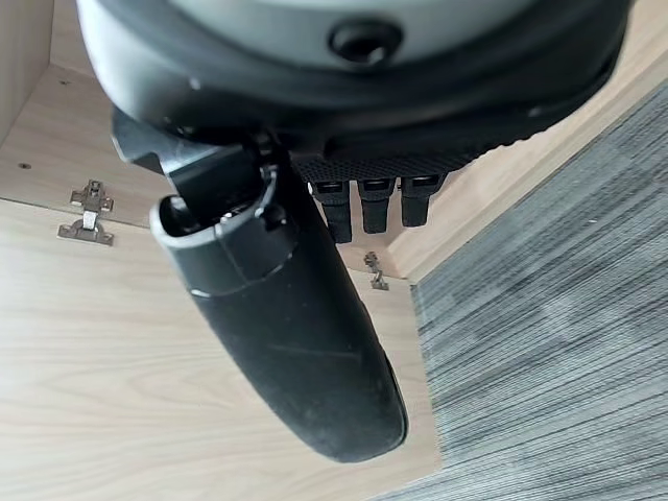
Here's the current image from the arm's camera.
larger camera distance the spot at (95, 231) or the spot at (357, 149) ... The spot at (95, 231).
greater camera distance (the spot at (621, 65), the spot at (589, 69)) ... The spot at (621, 65).
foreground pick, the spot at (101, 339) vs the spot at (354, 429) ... The spot at (354, 429).
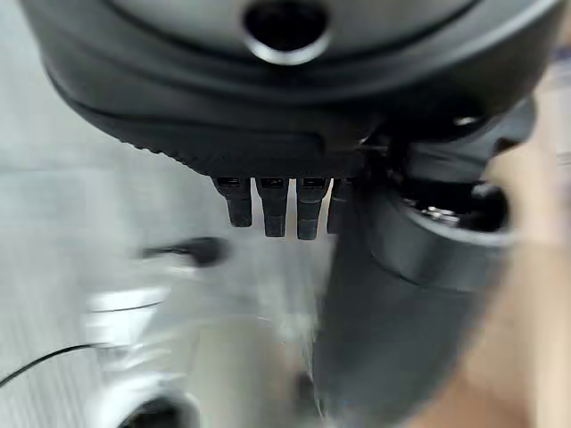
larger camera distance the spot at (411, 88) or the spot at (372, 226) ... The spot at (372, 226).
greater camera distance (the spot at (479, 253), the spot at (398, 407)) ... The spot at (398, 407).
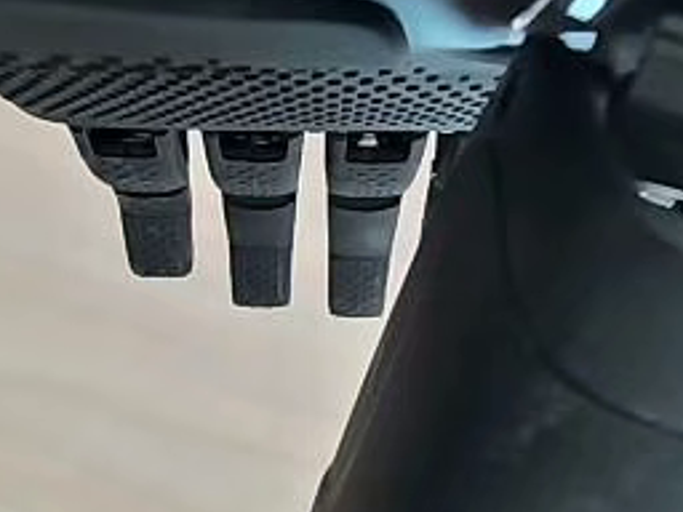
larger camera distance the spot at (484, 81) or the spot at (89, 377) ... The spot at (89, 377).
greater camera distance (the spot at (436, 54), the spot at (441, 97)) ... The spot at (441, 97).
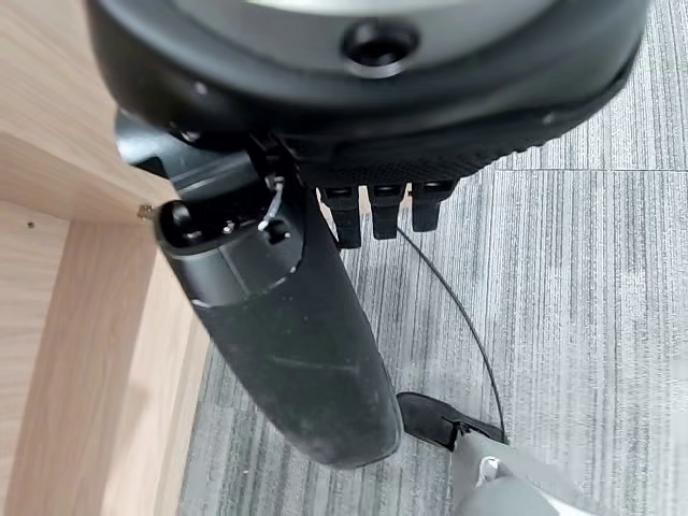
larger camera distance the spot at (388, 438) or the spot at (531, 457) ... The spot at (531, 457).
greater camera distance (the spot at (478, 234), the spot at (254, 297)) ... The spot at (478, 234).
